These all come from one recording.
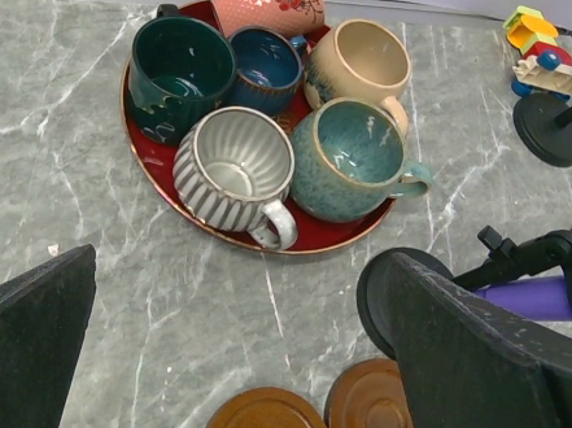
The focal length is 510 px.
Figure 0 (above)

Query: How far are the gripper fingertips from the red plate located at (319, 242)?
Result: My estimate: 336 millimetres.
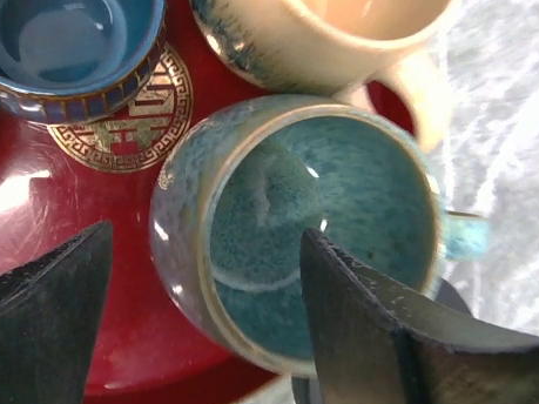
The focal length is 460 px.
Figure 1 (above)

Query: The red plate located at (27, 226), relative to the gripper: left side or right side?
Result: Hmm, left.
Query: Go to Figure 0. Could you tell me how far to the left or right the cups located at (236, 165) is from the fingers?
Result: About 18 millimetres to the left.
